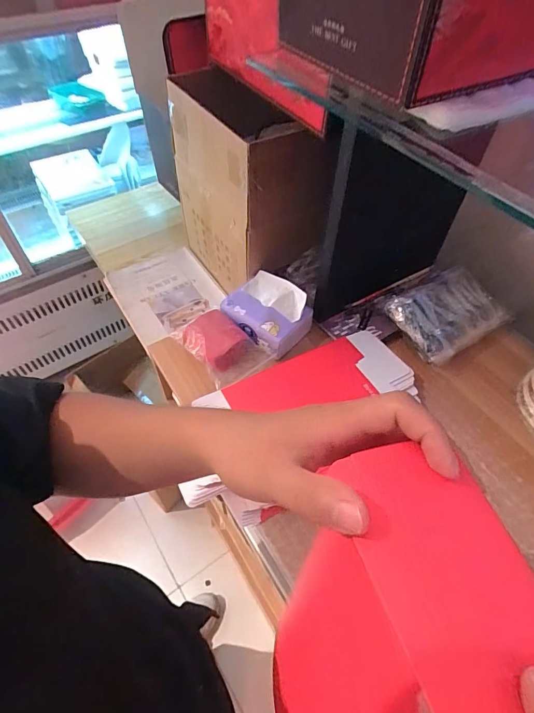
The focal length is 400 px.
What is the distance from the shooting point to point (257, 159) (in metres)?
0.569

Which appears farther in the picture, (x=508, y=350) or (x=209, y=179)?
(x=508, y=350)

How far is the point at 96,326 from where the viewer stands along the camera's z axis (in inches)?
55.70

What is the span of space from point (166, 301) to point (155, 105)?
14.25 inches

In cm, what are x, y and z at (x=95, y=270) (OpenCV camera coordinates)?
(-53.8, -26.9, 125.1)

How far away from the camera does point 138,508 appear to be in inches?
51.03

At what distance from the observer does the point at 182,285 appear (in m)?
0.867

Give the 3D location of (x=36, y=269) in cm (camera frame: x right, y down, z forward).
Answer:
(-66.1, -24.9, 114.7)

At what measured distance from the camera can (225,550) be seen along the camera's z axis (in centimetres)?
122.7

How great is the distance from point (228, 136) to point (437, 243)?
46.3cm

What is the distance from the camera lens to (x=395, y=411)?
19.3 centimetres

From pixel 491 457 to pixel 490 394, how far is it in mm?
110

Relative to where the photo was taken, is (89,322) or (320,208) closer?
(320,208)

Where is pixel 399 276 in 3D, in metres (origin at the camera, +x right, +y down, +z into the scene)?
(0.257, -0.155, 0.776)

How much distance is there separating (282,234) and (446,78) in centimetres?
40.0

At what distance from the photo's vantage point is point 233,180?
61.4 centimetres

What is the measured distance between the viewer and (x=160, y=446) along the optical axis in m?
0.258

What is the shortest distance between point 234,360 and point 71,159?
970 mm

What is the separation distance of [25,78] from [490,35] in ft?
4.471

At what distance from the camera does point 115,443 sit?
285 millimetres

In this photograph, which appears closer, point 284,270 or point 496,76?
point 496,76

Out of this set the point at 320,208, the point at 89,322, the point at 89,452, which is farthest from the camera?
the point at 89,322

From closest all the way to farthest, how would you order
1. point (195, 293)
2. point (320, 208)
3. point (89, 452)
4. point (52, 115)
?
point (89, 452) → point (320, 208) → point (195, 293) → point (52, 115)
